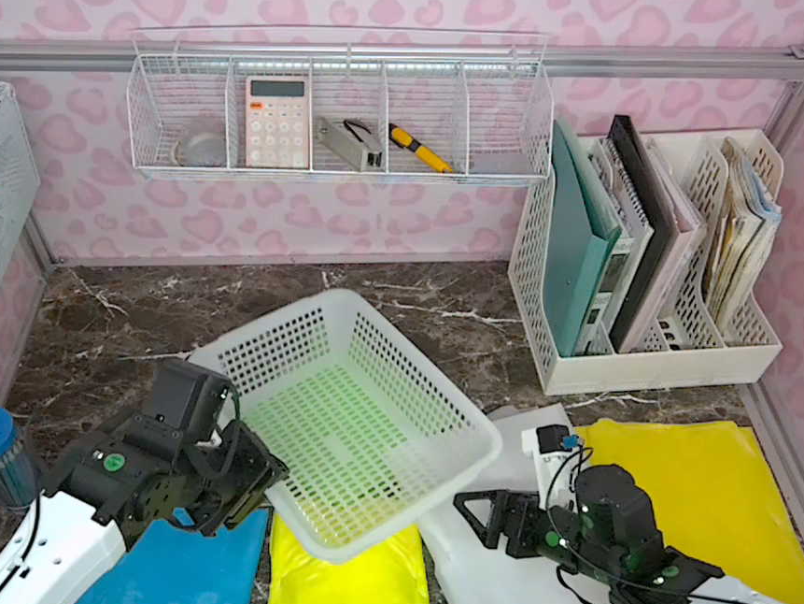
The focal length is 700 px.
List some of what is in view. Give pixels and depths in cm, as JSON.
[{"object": "teal folder", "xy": [582, 238], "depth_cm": 83.4}, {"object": "white pink calculator", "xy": [277, 115], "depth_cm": 96.7}, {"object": "round metal tin", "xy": [204, 147], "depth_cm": 94.9}, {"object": "yellow utility knife", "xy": [397, 135], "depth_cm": 101.1}]
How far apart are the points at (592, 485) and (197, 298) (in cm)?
72.9
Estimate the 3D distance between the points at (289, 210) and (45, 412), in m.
0.50
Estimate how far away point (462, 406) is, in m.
0.85
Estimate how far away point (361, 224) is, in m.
1.22
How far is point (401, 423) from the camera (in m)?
0.94
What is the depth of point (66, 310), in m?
1.17
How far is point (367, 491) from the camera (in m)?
0.87
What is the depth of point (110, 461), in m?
0.53
